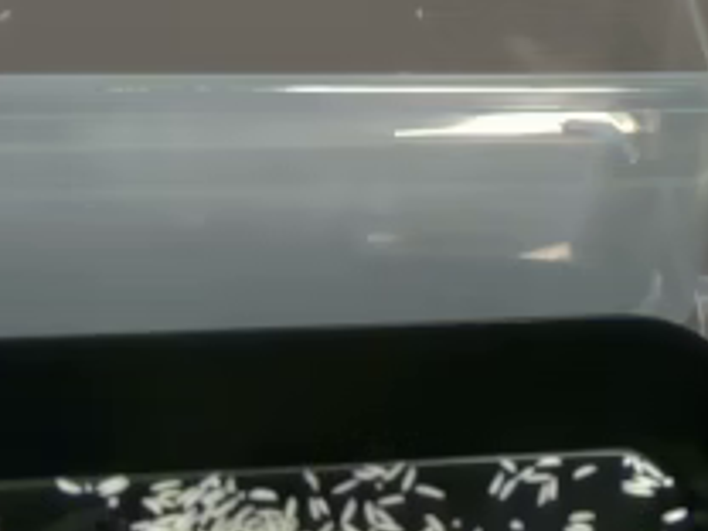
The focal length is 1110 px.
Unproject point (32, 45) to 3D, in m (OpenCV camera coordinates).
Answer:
(-0.100, -0.072, 0.390)

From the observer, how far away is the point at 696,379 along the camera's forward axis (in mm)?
264

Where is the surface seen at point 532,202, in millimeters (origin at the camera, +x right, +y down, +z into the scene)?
(44, -15, 272)

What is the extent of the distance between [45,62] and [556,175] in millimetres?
200

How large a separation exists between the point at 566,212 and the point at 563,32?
115mm

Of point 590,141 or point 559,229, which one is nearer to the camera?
point 590,141

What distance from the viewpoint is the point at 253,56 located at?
387 millimetres

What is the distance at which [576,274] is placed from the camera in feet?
0.96

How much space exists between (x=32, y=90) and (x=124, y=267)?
56 mm

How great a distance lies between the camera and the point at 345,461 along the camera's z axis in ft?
0.96

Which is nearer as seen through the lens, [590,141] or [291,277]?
[590,141]

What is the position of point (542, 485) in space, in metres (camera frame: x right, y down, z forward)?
(0.048, 0.055, 0.281)

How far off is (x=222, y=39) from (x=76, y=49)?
4.6 cm

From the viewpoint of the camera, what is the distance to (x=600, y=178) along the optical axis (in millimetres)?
265

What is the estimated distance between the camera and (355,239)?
0.932 ft

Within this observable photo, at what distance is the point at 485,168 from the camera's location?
265 millimetres

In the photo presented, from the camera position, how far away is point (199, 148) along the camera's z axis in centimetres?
26.4

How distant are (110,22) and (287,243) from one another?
0.14 metres

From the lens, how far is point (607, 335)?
0.27m

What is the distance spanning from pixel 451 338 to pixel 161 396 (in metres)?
0.07
